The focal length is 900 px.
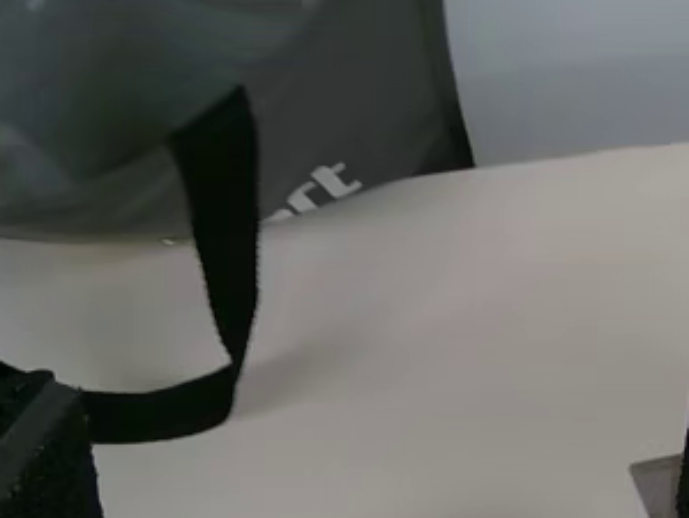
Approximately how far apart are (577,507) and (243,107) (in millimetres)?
228

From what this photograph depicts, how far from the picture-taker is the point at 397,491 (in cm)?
38.8

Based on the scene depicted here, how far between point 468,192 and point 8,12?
26.5 cm

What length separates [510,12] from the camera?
0.68 m

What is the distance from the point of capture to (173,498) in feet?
1.28

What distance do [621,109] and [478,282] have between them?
37.1 centimetres

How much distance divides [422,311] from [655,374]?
11.9cm

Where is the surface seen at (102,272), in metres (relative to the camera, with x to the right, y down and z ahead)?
(-0.122, 0.008, 0.477)

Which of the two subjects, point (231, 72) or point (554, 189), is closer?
point (554, 189)

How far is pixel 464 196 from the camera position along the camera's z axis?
1.654 ft

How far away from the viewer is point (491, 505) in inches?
15.00

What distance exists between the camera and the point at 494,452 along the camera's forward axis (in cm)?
39.8

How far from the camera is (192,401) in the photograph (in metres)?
0.36

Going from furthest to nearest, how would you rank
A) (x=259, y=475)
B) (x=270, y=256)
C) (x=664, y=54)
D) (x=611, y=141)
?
1. (x=611, y=141)
2. (x=664, y=54)
3. (x=270, y=256)
4. (x=259, y=475)

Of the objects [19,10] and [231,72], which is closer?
[19,10]

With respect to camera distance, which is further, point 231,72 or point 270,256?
point 231,72

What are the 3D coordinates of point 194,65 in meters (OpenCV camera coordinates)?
(-0.102, -0.133, 0.649)

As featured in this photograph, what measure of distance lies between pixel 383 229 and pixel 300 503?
0.540 ft

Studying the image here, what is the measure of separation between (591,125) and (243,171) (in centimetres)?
55.3

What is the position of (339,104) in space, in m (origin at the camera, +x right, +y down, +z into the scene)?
(-0.001, -0.067, 0.401)

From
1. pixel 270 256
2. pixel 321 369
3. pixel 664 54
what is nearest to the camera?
pixel 321 369

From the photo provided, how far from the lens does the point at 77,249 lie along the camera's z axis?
48.8cm

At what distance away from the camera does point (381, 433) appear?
1.337ft
